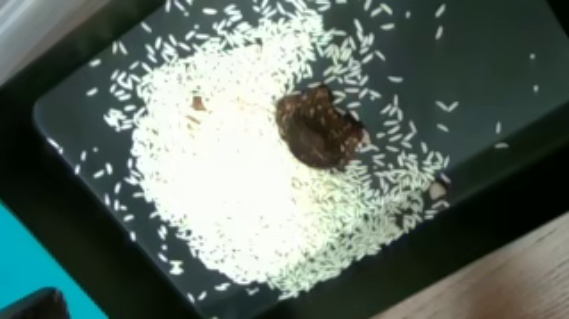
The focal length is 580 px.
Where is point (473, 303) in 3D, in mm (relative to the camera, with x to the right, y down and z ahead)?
(106, 81, 321)

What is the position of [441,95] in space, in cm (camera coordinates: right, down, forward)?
(7.7, -3.1, 27.4)

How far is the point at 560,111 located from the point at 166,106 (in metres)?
0.195

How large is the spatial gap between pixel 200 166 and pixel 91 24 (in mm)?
87

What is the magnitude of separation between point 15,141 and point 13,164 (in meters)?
0.012

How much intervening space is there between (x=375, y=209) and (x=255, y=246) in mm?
69

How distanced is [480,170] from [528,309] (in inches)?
3.61

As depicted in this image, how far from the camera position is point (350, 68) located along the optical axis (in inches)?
10.85

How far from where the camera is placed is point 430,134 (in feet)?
0.926

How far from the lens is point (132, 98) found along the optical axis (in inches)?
11.80

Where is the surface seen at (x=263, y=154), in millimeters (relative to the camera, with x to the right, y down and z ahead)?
(-10, -3, 295)

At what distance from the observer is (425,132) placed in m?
0.282

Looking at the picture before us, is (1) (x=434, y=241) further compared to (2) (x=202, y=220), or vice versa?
(2) (x=202, y=220)

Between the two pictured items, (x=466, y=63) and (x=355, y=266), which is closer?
(x=466, y=63)

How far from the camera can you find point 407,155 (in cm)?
28.9

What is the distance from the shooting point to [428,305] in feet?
1.068

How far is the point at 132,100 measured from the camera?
30.0 centimetres

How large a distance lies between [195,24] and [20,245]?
0.167 m

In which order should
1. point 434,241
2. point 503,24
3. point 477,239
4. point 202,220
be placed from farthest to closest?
point 202,220
point 434,241
point 477,239
point 503,24

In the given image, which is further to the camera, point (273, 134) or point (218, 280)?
point (218, 280)

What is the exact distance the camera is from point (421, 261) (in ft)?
0.967

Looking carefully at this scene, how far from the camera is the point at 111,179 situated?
0.321 meters

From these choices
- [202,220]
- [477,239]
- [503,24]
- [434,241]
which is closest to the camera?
[503,24]
